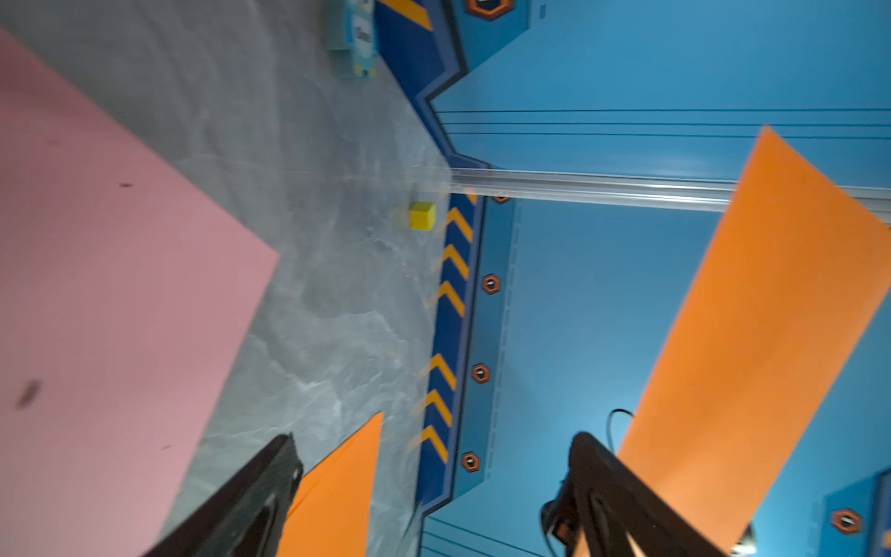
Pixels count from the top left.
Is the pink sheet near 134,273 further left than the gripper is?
yep
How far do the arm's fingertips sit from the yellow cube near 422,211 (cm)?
approx. 37.0 centimeters
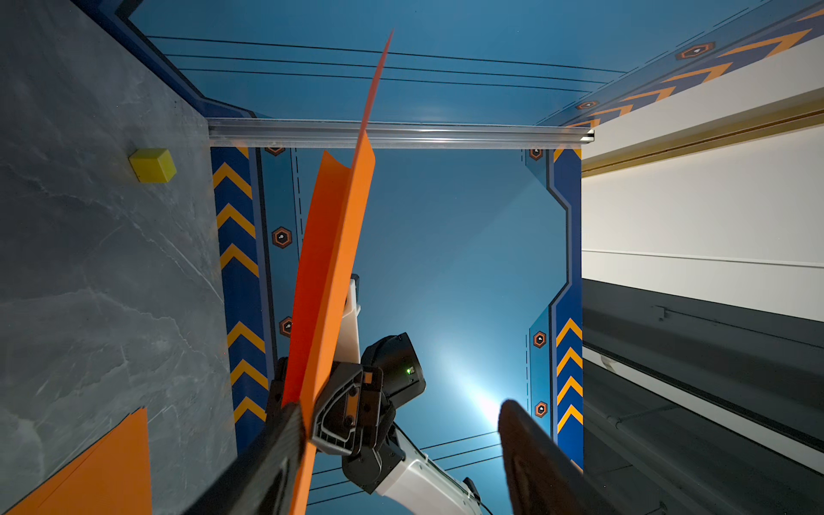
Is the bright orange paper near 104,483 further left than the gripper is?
yep
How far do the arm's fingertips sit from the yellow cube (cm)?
approx. 40.5 centimeters
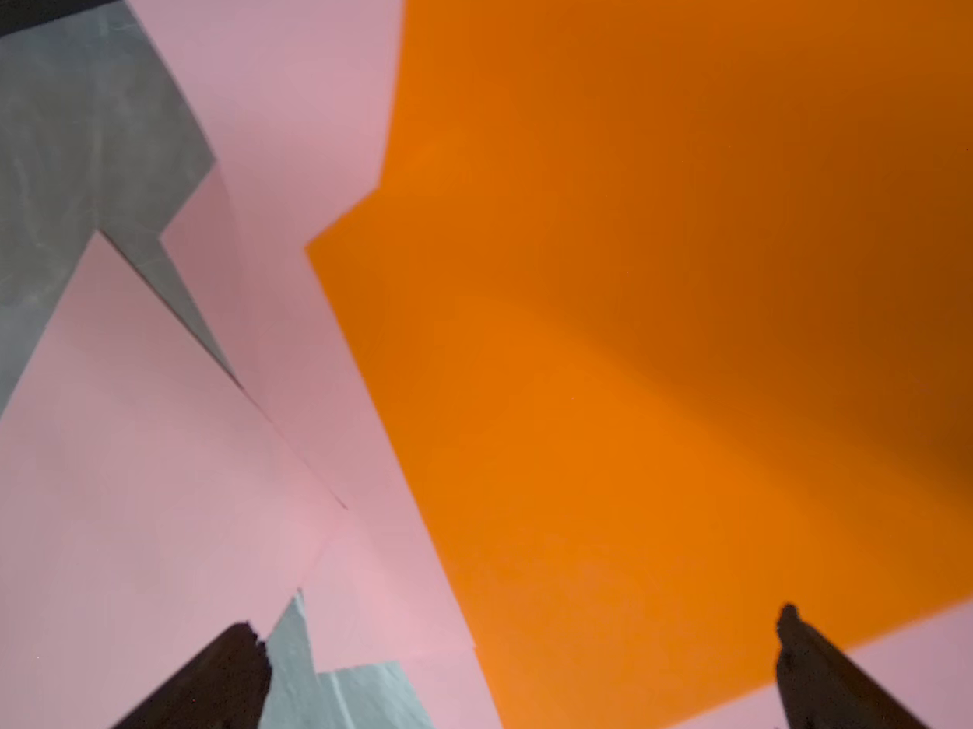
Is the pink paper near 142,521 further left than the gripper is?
yep
